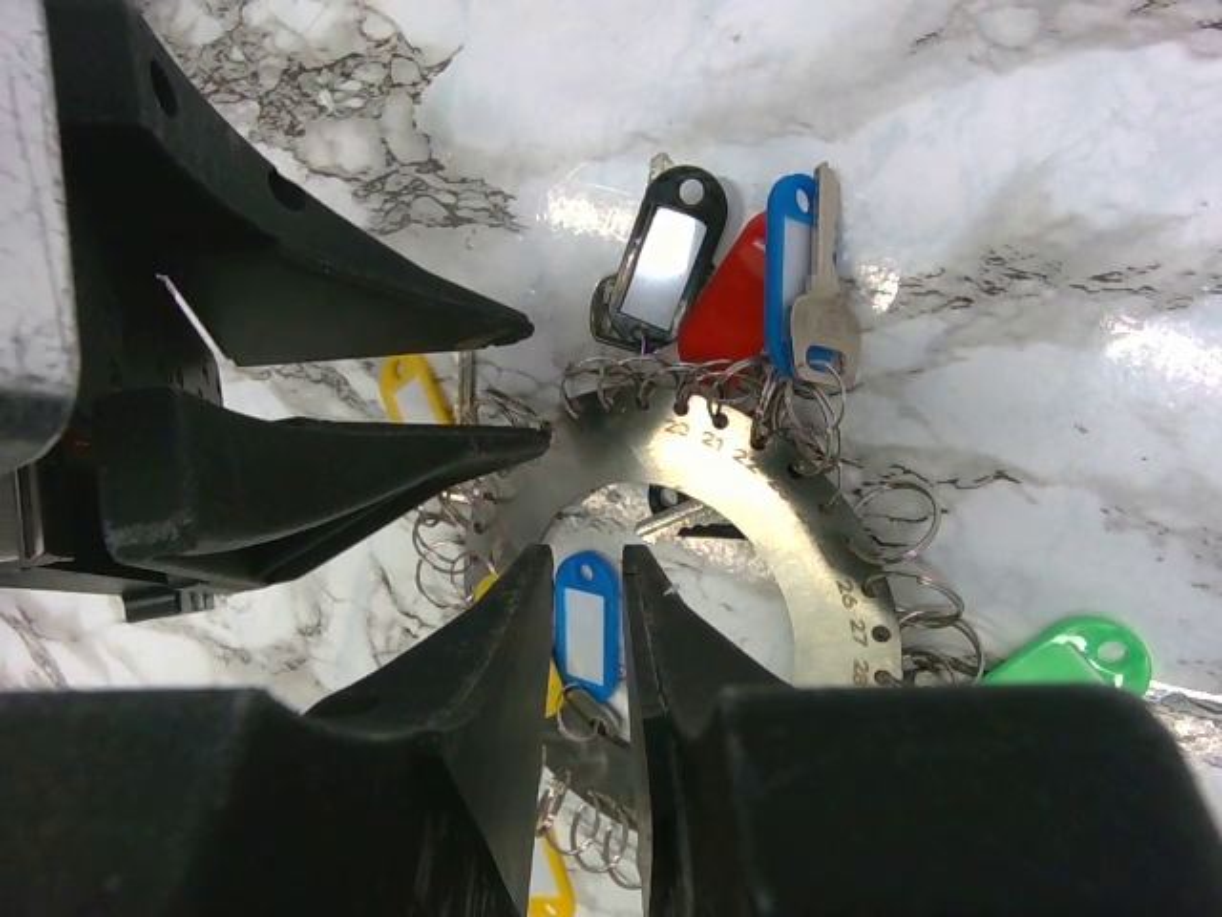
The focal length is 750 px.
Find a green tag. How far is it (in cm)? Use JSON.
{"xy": [1083, 650], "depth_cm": 17.0}
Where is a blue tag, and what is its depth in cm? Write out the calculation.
Pixel: (587, 581)
Edges: (587, 551), (587, 690)
Span in pixels = 690 − 551 = 139 px
Physical span ≈ 4.5 cm
Depth = focal length × physical span ÷ span in pixels = 750 × 4.5 ÷ 139 = 24.3 cm
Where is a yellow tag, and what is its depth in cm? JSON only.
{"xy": [401, 371], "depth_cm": 25.4}
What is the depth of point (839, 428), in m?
0.190
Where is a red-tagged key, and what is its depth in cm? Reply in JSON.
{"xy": [722, 325], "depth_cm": 19.4}
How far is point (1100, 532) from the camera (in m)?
0.167
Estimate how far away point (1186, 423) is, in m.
0.156
